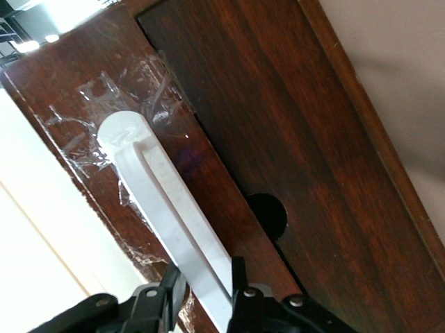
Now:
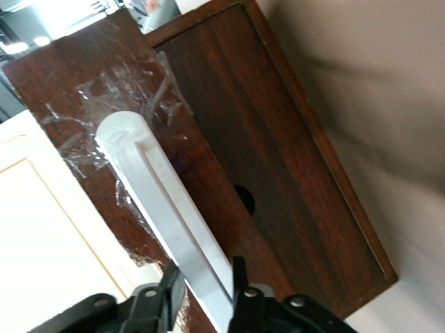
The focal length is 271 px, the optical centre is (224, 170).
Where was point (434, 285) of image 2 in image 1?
out of view
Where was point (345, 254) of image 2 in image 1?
[405, 279]
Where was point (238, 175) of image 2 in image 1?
[265, 180]
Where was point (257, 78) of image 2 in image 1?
[290, 47]
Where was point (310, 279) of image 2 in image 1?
[359, 311]
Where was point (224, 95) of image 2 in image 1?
[245, 72]
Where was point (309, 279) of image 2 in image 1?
[357, 311]
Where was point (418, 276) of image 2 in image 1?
out of view
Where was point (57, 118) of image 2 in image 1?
moved
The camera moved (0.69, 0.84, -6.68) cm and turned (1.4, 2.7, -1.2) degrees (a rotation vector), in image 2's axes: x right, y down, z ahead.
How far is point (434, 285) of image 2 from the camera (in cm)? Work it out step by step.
Match in image 1: out of view, so can't triangulate
Estimated depth ≈ 25.8 cm
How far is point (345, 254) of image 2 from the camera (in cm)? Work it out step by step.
Match in image 1: (405, 279)
Lens distortion: small
Without the rotation = (405, 279) rotated by (-1.4, -2.7, 1.2) degrees = (386, 287)
Parallax in x = 386 − 345 = 41 px
Pixels from centre = 386 − 224 = 162 px
Depth = (focal length × move right − pixels from centre × move ahead) / parallax = (271 × 0.69 − 162 × (-6.68)) / 41 = (186.99 − (-1082.16)) / 41 = 1269.15 / 41 = 31.0 cm
